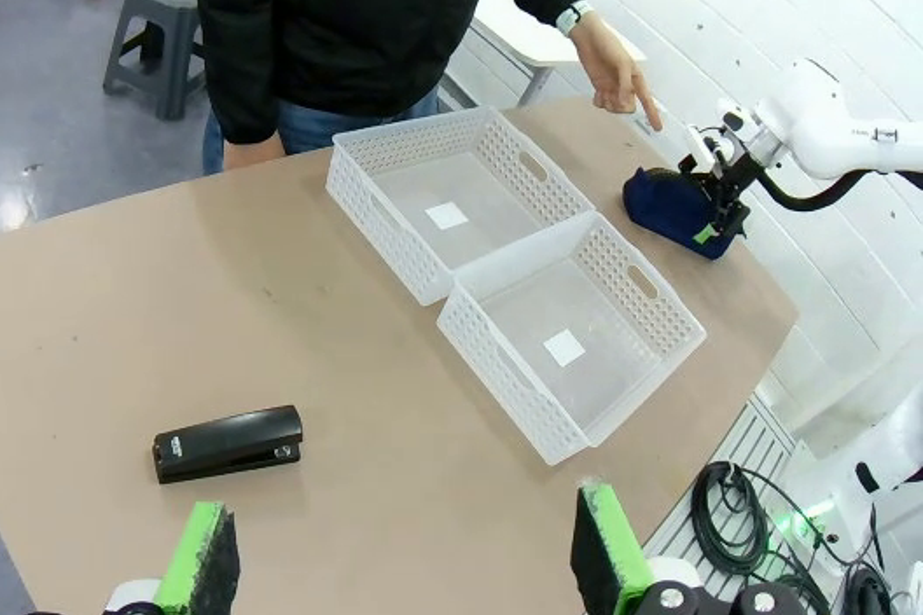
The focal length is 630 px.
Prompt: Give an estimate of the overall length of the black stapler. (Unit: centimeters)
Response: 11.7

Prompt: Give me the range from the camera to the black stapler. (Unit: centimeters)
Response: 46.6

